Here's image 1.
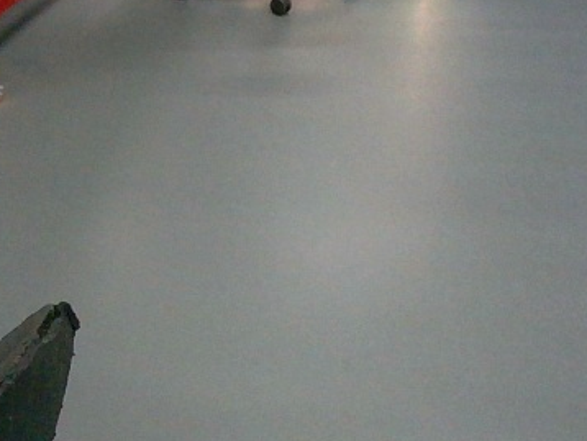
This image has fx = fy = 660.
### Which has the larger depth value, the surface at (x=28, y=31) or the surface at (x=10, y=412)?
For the surface at (x=28, y=31) versus the surface at (x=10, y=412), the deeper object is the surface at (x=28, y=31).

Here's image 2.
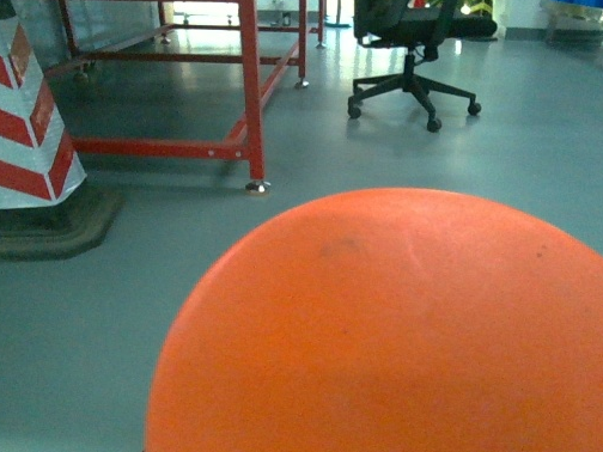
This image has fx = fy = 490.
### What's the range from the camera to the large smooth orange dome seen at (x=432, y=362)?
Relative to the camera, the large smooth orange dome seen at (x=432, y=362) sits at a depth of 6.6cm.

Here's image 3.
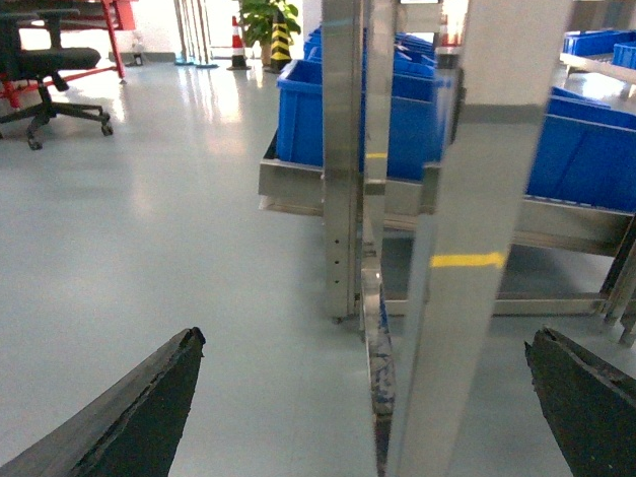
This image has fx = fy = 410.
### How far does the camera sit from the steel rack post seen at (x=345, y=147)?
Seen from the camera, the steel rack post seen at (x=345, y=147) lies at a depth of 72.6cm.

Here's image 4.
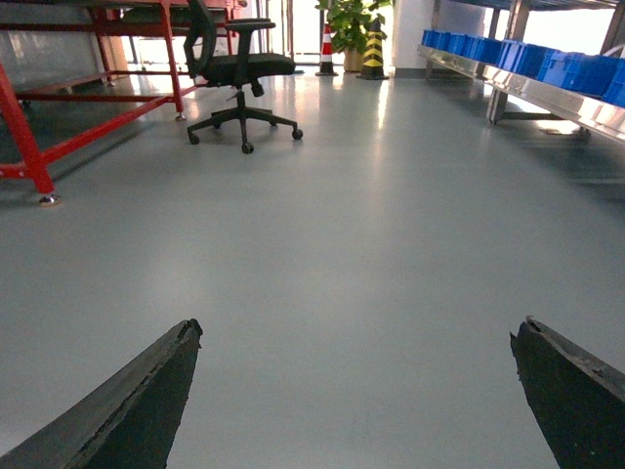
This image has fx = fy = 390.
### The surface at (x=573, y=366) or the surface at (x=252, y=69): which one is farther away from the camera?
Between the surface at (x=573, y=366) and the surface at (x=252, y=69), the greater distance from the camera belongs to the surface at (x=252, y=69).

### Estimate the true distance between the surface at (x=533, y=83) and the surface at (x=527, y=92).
Taking depth into account, the surface at (x=533, y=83) and the surface at (x=527, y=92) are 5.3cm apart.

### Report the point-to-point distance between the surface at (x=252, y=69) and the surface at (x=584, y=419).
The real-world distance between the surface at (x=252, y=69) and the surface at (x=584, y=419) is approximately 216.3cm.

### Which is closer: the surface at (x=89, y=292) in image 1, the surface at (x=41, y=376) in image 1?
In the depth comparison of the surface at (x=89, y=292) in image 1 and the surface at (x=41, y=376) in image 1, the closer one is the surface at (x=41, y=376) in image 1.

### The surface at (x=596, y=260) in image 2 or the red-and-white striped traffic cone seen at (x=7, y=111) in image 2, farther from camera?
As for the surface at (x=596, y=260) in image 2 and the red-and-white striped traffic cone seen at (x=7, y=111) in image 2, the farther away is the red-and-white striped traffic cone seen at (x=7, y=111) in image 2.

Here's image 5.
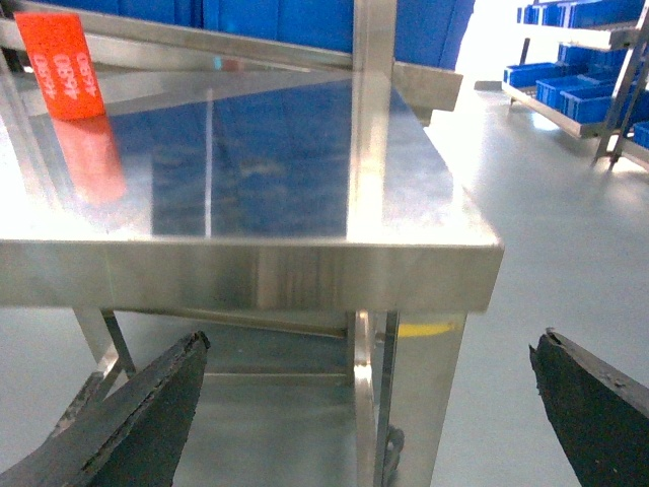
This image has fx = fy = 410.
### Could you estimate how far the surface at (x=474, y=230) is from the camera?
Looking through the camera, the surface at (x=474, y=230) is about 20.5cm away.

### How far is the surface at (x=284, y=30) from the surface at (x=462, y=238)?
The actual distance between the surface at (x=284, y=30) and the surface at (x=462, y=238) is close to 65.9cm.

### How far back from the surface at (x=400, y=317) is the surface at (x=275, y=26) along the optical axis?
How much farther the surface at (x=275, y=26) is than the surface at (x=400, y=317) from the camera: 48.1cm.

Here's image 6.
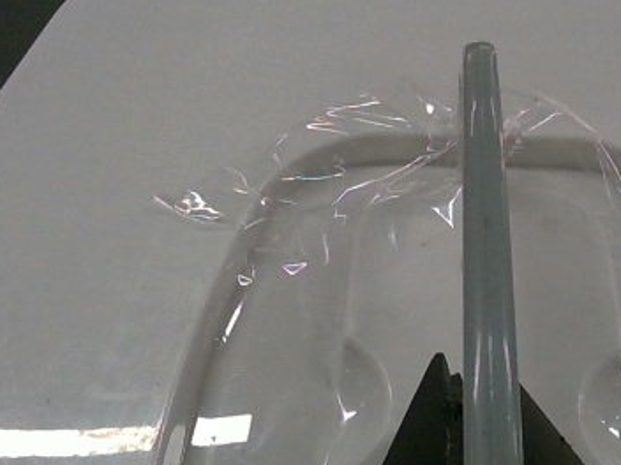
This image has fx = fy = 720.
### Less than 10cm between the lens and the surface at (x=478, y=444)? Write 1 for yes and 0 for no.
1

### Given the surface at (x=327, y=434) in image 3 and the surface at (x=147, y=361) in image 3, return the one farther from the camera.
Comparing the surface at (x=147, y=361) in image 3 and the surface at (x=327, y=434) in image 3, the more distant object is the surface at (x=327, y=434) in image 3.

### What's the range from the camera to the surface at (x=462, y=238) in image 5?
The surface at (x=462, y=238) in image 5 lies at roughly 19.9cm from the camera.

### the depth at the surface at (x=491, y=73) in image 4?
As far as I can tell, the surface at (x=491, y=73) in image 4 is 233.3cm from the camera.

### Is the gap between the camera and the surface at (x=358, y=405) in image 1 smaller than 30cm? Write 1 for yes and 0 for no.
0

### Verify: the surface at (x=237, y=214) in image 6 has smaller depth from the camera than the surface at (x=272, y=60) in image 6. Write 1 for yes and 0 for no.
1

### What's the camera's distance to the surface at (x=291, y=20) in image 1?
From where the picture was taken, the surface at (x=291, y=20) in image 1 is about 198.0cm away.

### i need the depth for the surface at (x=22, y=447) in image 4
The surface at (x=22, y=447) in image 4 sits 6.4cm from the camera.

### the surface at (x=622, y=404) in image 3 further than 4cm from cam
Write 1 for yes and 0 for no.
1

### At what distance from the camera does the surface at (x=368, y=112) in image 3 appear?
In camera coordinates, the surface at (x=368, y=112) in image 3 has a depth of 65.1cm.

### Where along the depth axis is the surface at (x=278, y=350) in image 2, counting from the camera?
Measured from the camera, the surface at (x=278, y=350) in image 2 is 7.0cm away.

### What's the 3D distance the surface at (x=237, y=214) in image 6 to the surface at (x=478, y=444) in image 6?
The real-world distance between the surface at (x=237, y=214) in image 6 and the surface at (x=478, y=444) in image 6 is approximately 8.5cm.

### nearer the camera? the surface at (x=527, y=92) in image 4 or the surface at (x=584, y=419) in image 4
Between the surface at (x=527, y=92) in image 4 and the surface at (x=584, y=419) in image 4, the one more in the foreground is the surface at (x=584, y=419) in image 4.

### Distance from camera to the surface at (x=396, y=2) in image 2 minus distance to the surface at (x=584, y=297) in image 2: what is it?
Relative to the camera, the surface at (x=396, y=2) in image 2 is deeper than the surface at (x=584, y=297) in image 2 by 183.3cm.

